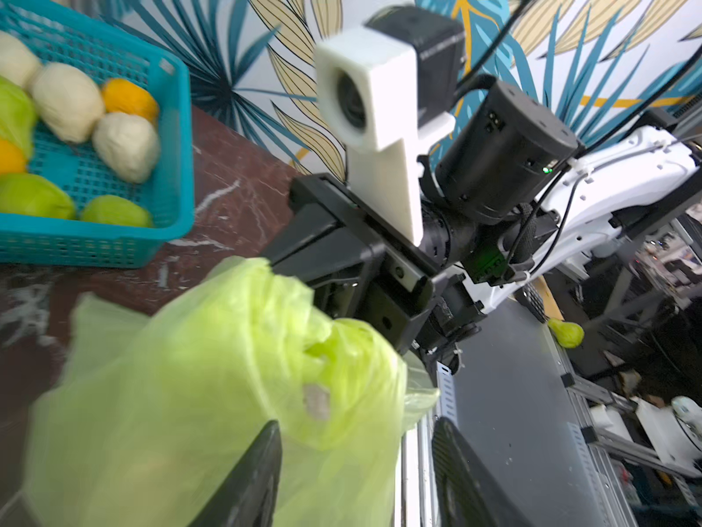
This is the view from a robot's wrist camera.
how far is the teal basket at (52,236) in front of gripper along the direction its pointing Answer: 16.5 centimeters
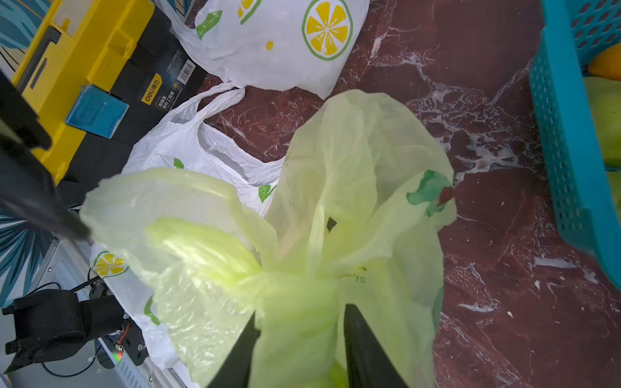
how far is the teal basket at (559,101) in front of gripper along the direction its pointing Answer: 11.6 centimeters
